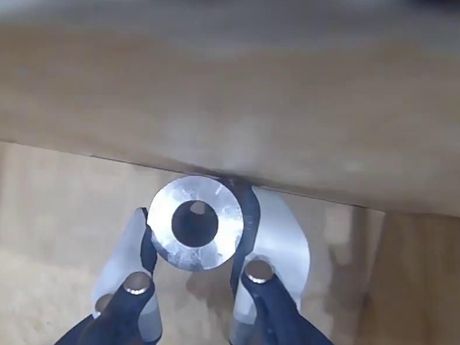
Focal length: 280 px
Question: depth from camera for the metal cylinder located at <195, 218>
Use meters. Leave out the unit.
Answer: 0.117

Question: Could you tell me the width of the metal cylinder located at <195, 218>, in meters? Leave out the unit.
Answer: 0.035

